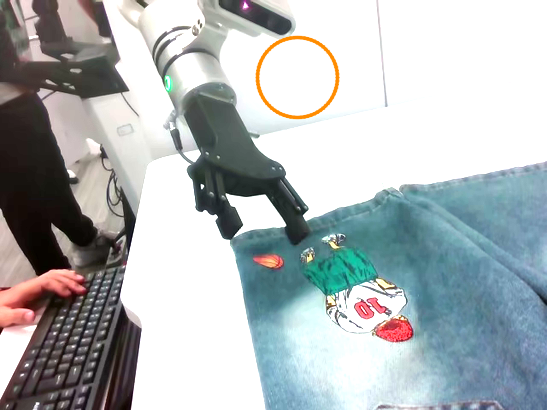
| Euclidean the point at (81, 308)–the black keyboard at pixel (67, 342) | 7.4 cm |
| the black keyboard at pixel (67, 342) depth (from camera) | 73.2 cm |
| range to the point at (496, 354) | 32.7 cm |
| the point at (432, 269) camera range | 41.0 cm |
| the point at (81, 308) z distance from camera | 79.8 cm |
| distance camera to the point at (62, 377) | 67.1 cm |
